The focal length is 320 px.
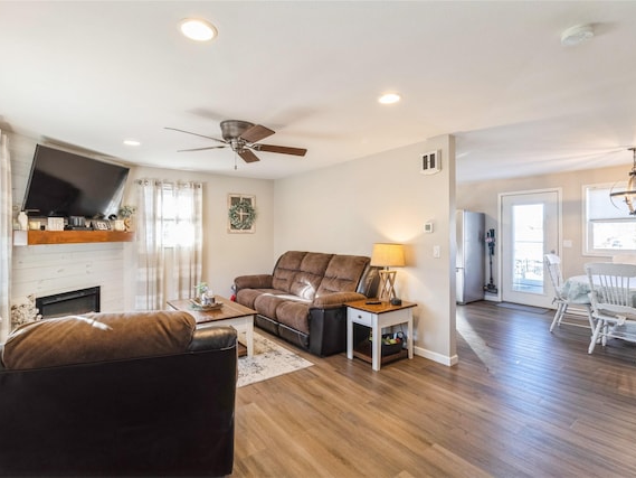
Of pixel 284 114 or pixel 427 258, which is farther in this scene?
pixel 427 258

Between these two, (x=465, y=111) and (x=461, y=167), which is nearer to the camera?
(x=465, y=111)

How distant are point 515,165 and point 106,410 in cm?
551

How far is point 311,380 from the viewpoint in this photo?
2.93 meters

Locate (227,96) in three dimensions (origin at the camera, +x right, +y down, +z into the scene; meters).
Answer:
(-0.68, -1.06, 2.36)

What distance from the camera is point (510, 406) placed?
2503mm

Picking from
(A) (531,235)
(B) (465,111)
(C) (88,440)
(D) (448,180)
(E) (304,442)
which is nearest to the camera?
(C) (88,440)

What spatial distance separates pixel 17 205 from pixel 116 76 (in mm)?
2344

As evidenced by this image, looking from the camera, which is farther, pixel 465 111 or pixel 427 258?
pixel 427 258

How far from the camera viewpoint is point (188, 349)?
1398 millimetres

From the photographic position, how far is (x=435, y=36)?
1.65m

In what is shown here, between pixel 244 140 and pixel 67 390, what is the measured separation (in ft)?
7.29

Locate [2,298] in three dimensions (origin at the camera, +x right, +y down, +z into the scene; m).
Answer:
(-2.82, 0.53, 2.76)

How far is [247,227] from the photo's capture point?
578 centimetres

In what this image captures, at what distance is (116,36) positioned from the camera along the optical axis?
1.62 m

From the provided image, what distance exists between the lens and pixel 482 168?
5033mm

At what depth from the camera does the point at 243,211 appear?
5.67 meters

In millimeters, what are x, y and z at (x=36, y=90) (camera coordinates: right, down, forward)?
(-2026, -1068, 2223)

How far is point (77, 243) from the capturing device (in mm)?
3635

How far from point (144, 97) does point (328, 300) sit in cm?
250

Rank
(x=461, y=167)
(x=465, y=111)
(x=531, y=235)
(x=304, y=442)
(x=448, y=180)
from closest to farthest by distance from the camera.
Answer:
(x=304, y=442) < (x=465, y=111) < (x=448, y=180) < (x=461, y=167) < (x=531, y=235)

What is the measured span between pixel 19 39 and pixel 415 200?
338 centimetres

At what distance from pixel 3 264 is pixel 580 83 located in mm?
4814
